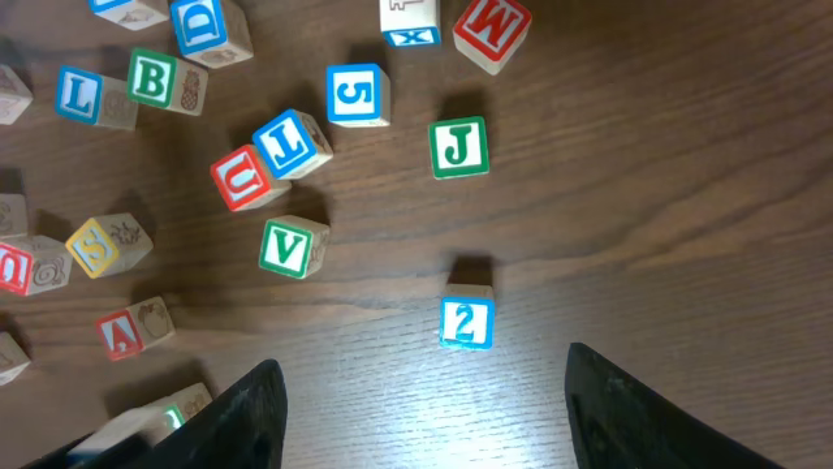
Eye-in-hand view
A box must be placed so both the red-faced cube seen at (250, 188) and the block seen at (108, 245) are to its right in the image. Which one should it sit just beside, the block seen at (108, 245) or the red-faced cube seen at (250, 188)? Answer: the block
Looking from the camera, where would a wedge on the red-faced cube seen at (250, 188) stop it from drifting sideways into the block seen at (108, 245), left or right? Answer: left
